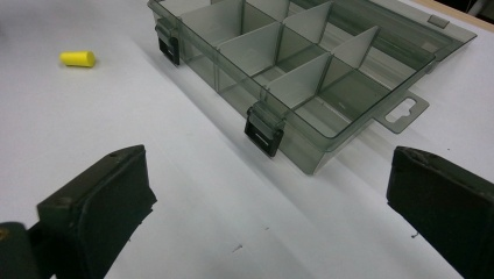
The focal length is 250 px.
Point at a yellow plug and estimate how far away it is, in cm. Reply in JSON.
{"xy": [78, 59], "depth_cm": 20.1}
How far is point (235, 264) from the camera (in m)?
0.127
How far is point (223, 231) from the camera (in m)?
0.137
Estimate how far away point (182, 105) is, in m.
0.191
